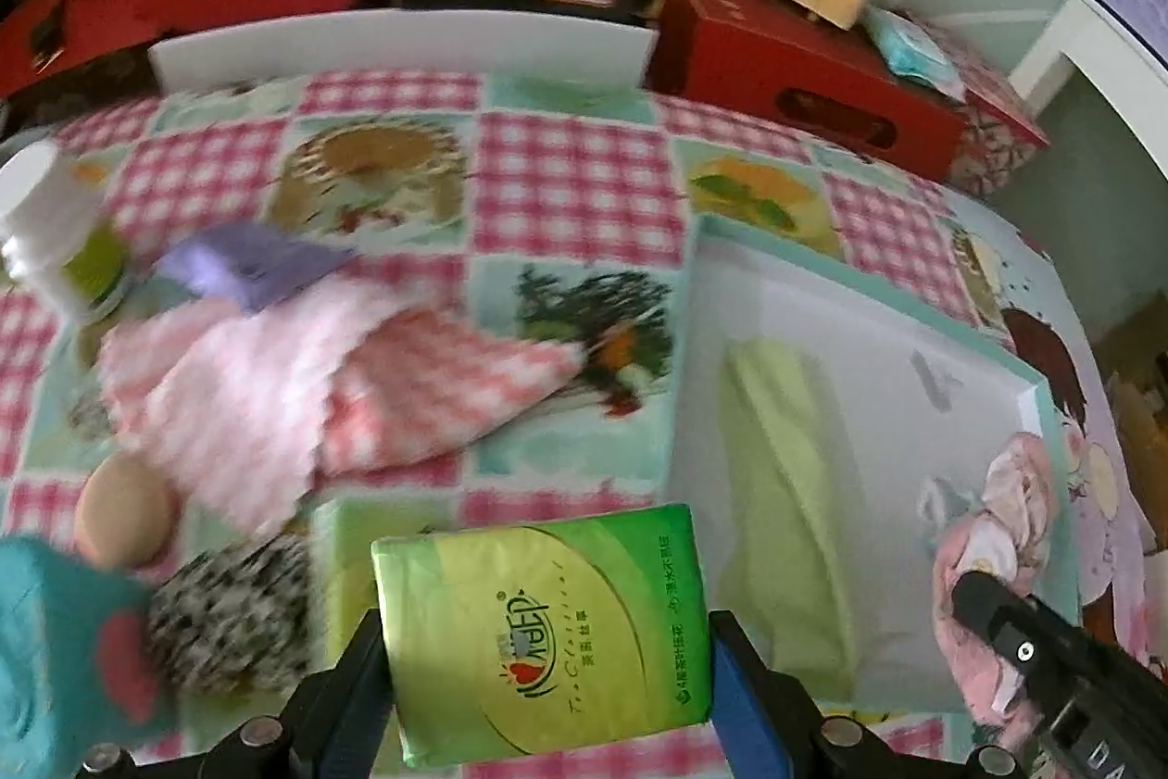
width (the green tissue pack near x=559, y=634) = 6.1 cm
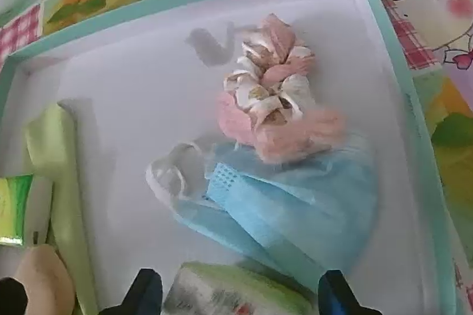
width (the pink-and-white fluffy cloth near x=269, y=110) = 5.1 cm
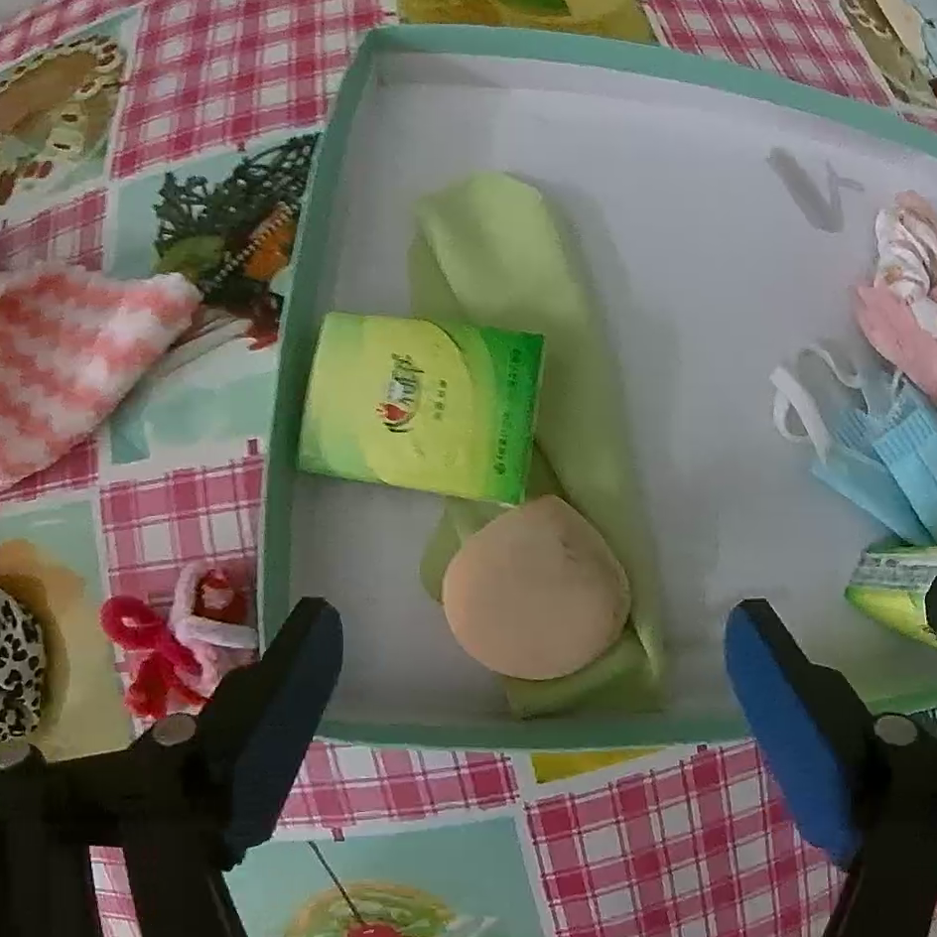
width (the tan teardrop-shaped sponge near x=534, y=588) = 4.9 cm
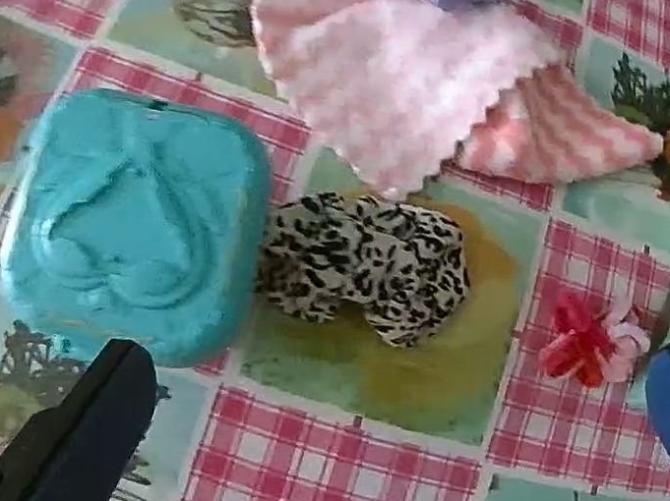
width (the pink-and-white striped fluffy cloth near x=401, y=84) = 8.7 cm
